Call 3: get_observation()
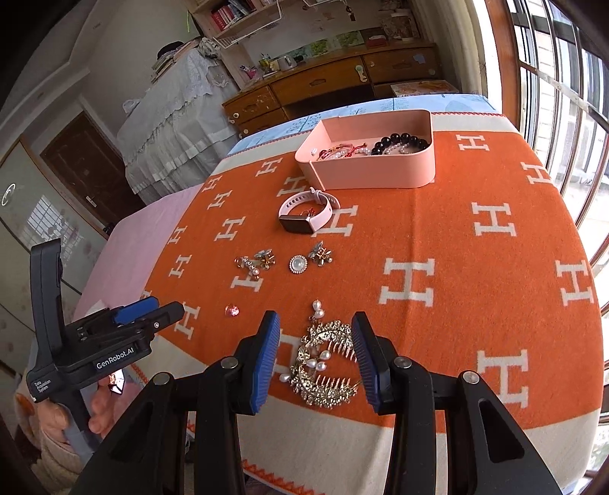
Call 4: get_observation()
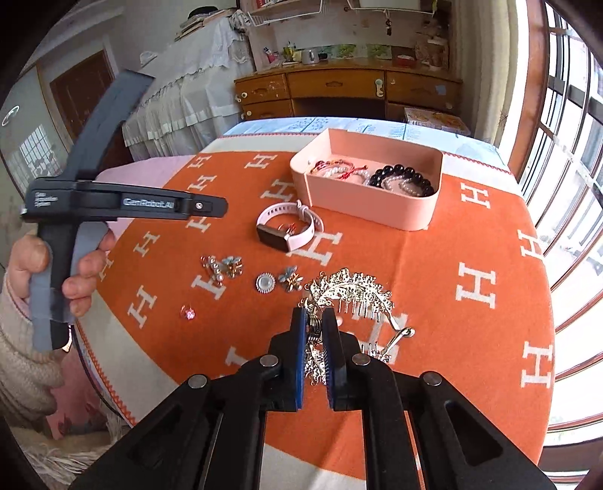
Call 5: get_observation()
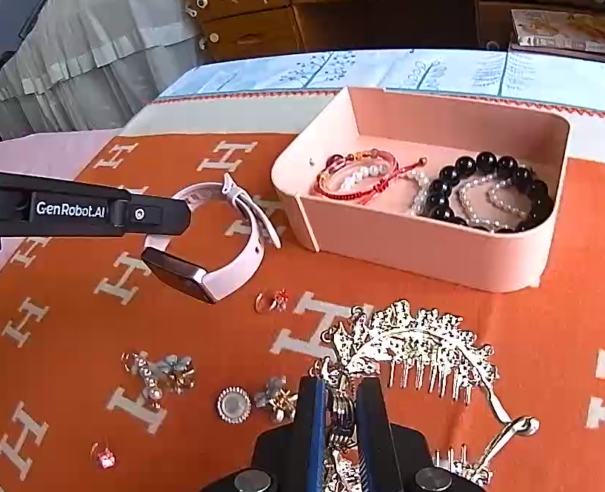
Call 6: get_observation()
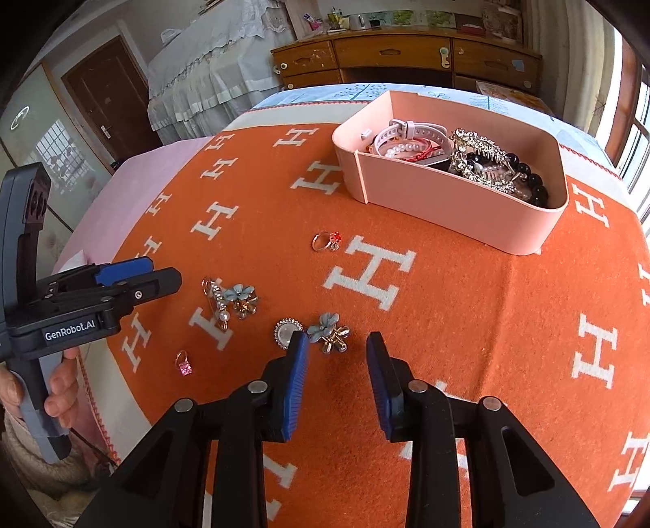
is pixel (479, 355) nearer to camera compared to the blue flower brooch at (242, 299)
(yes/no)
yes

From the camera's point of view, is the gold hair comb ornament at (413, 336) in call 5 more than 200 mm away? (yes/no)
no

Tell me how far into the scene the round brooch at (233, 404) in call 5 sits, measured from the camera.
It's about 231 mm away.

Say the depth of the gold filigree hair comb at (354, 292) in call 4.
Somewhere near 138 mm.

